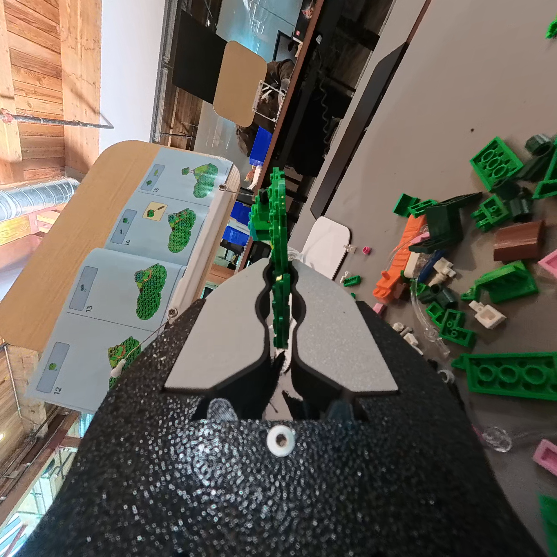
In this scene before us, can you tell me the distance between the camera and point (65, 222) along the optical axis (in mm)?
333

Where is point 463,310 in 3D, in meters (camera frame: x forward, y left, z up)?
(0.124, -0.098, -0.017)

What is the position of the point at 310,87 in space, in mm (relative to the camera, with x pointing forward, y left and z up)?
(1311, -178, 1072)

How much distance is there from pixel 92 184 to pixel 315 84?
1.454m

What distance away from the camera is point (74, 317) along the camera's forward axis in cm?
28.2

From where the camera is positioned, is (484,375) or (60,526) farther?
(484,375)

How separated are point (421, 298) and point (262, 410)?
0.178 m

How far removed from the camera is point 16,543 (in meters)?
3.972

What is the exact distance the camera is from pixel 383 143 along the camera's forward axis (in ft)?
0.888

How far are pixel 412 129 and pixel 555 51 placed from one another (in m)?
0.109

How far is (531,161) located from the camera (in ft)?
0.357

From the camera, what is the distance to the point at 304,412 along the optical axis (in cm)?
20.2

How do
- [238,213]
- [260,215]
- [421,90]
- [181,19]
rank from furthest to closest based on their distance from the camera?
[238,213]
[181,19]
[421,90]
[260,215]

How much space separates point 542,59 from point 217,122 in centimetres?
381.2

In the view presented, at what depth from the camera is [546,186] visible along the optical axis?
9.9 centimetres

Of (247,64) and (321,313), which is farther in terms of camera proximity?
(247,64)

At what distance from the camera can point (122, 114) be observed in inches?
122.89

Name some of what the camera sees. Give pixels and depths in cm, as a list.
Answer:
- grey table (452,126): 17.5 cm
- orange brick separator (397,262): 17.5 cm
- open instruction booklet (141,265): 29.9 cm
- flat green lego plate assembly (278,223): 10.8 cm
